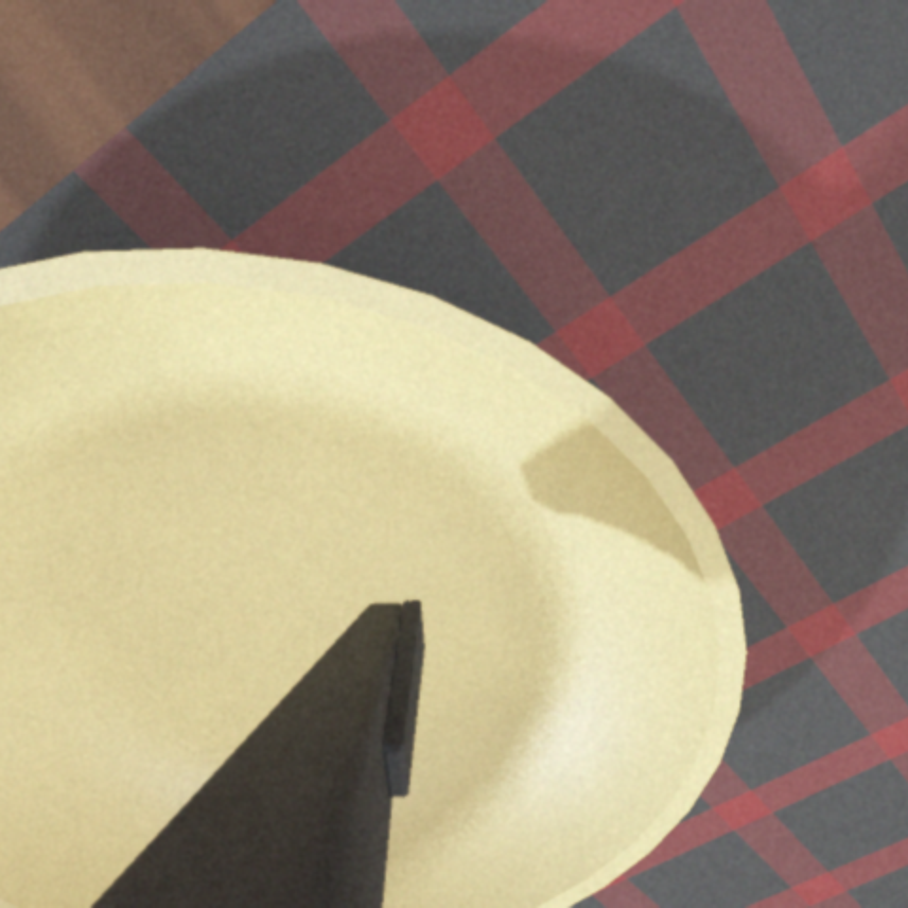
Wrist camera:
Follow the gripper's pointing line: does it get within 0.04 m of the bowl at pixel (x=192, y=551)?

no

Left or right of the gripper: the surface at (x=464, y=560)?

left

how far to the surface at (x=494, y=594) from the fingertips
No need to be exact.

0.04 m

